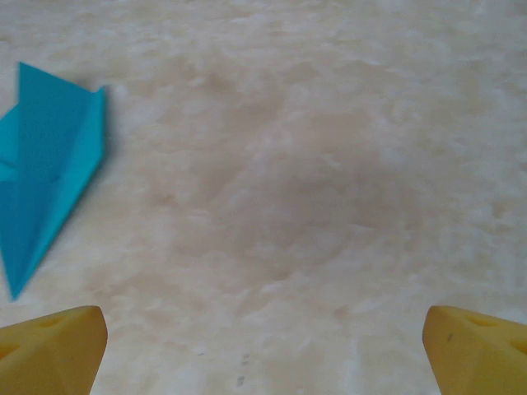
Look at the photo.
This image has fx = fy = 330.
Does the TCP fall short of the paper plane at (45, 164) after 12 inches along its heading? Write 1 for yes and 0 for no. -> 0
I need to line up with the paper plane at (45, 164). How far sideways, in inches? Answer in a sentence. -> Measured sideways from the fingers, the position of the paper plane at (45, 164) is 7.6 inches to the left.
